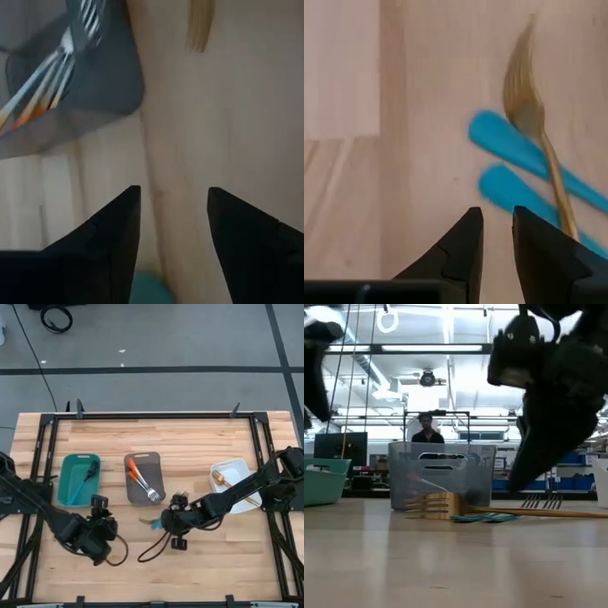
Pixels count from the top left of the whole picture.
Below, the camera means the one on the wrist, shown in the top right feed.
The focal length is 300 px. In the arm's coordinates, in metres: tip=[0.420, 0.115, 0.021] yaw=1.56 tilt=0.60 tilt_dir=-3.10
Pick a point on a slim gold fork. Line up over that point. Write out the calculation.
Slim gold fork: at (534, 128)
Going straight down, the gripper lands at: (497, 221)
Gap right in the image ~ 0.020 m
Gap up in the image ~ 0.045 m
Image right, in the arm's axes = (cos(yaw), sin(yaw)) = (cos(1.56), sin(1.56)) = (0.011, 1.000)
Image up, in the arm's axes = (-sin(yaw), cos(yaw)) = (-1.000, 0.011)
Move = gap right * image right + gap up * image up = 0.020 * (0.011, 1.000) + 0.045 * (-1.000, 0.011) = (-0.045, 0.020) m
Goal = tip + move = (0.420, 0.115) + (-0.045, 0.020) = (0.375, 0.135) m
Length of the move = sqrt((-0.045)**2 + 0.020**2) = 0.049 m
Lined up before moving (within 0.02 m)? 0.049 >= 0.02, so no
